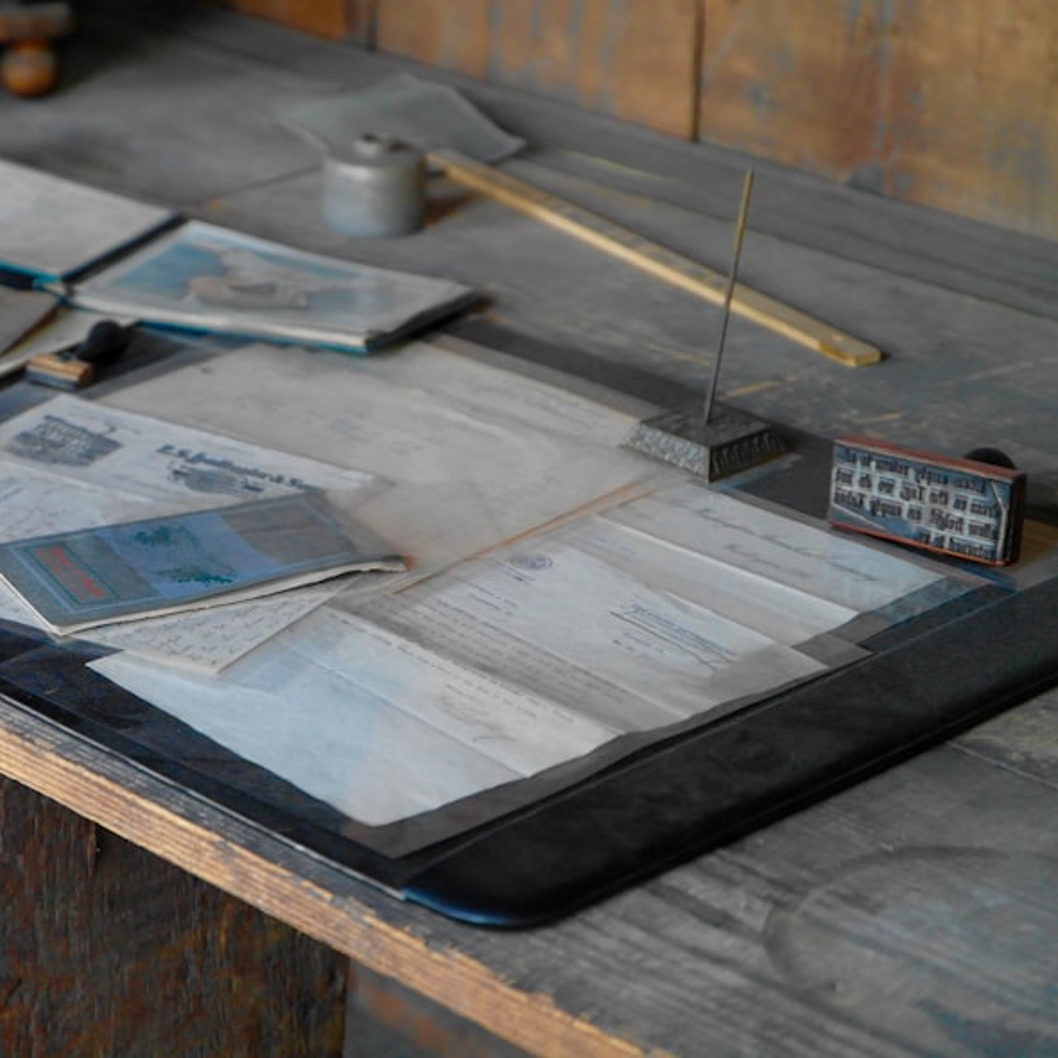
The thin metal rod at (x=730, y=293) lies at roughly 1.3 m from the camera.
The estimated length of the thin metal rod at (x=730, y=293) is 0.1 m.
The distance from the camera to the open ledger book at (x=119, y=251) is 1.5 m.
